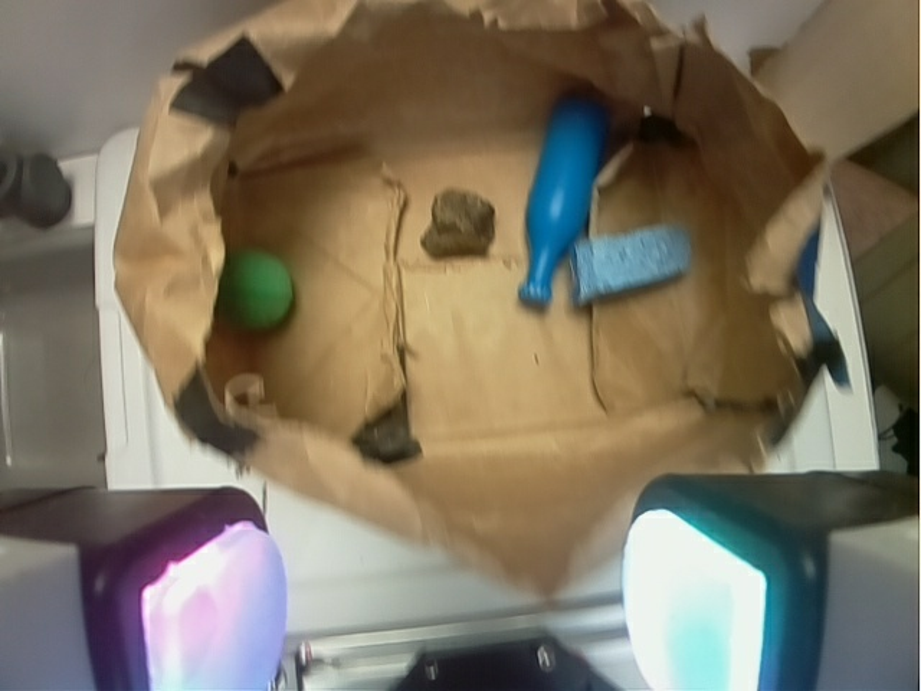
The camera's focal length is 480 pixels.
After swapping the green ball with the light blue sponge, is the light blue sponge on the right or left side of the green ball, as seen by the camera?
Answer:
left
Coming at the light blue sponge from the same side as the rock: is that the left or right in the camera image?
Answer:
left
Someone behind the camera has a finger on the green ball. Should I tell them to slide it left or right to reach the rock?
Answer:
right
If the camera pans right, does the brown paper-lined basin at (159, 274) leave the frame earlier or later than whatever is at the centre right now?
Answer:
earlier
